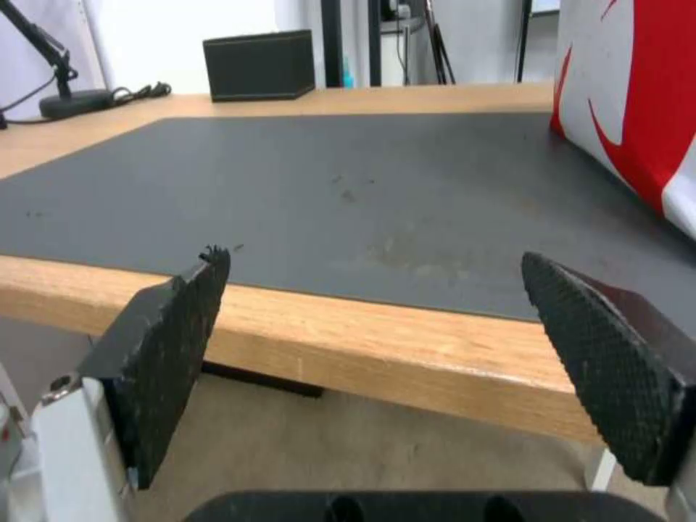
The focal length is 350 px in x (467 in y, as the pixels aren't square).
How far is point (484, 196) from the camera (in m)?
0.298
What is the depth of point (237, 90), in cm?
74.8
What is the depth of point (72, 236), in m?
0.308
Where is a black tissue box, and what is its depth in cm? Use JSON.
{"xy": [259, 66], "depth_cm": 71.7}
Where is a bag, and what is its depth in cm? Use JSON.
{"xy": [624, 91], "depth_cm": 23.3}
